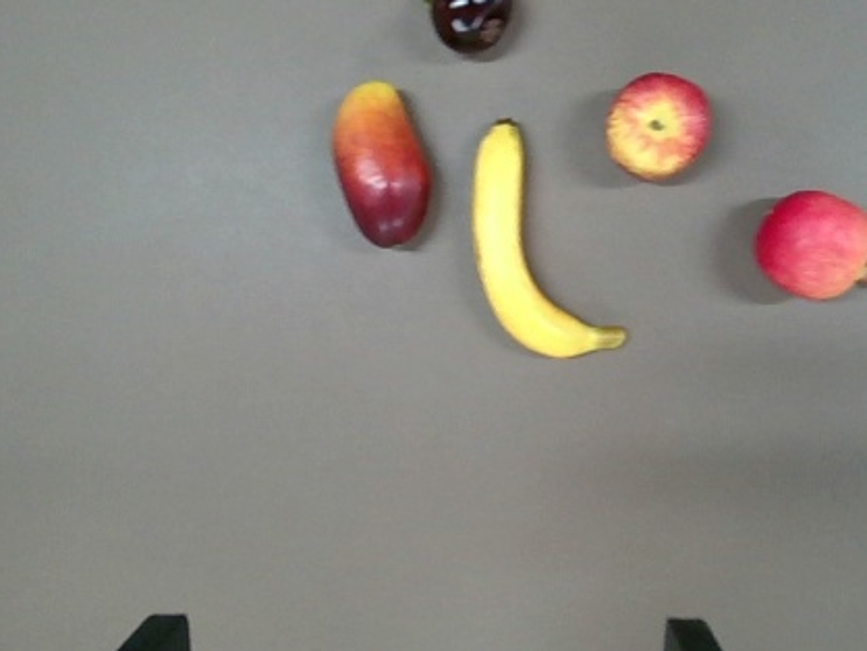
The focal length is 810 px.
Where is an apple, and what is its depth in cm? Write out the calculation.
Location: (658, 131)
Edge pixels: (633, 175), (681, 78)
Apparent size = sqrt((681 - 633)^2 + (175 - 78)^2) = 108 px
Real size ≈ 7.1 cm
Depth = focal length * real size / apparent size = 810 * 7.1 / 108 = 53.2 cm
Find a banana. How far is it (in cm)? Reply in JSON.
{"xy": [527, 316], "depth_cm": 60.6}
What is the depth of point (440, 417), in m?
0.66
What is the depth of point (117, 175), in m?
0.66
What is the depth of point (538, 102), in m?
0.62
